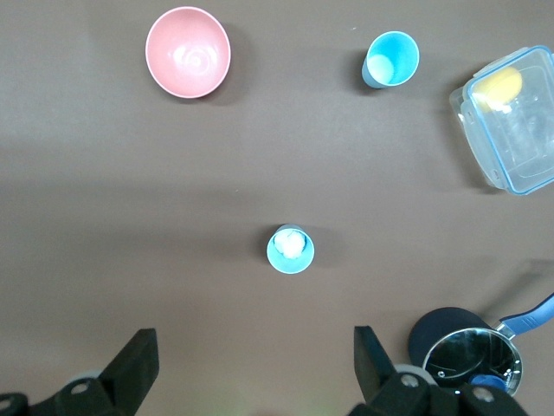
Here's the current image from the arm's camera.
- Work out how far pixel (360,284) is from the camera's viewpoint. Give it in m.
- ~0.64 m
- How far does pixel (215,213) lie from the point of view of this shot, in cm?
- ~62 cm
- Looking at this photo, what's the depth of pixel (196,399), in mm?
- ~696 mm
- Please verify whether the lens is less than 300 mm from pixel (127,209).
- No
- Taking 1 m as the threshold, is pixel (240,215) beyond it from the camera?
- No
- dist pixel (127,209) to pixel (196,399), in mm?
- ~421 mm
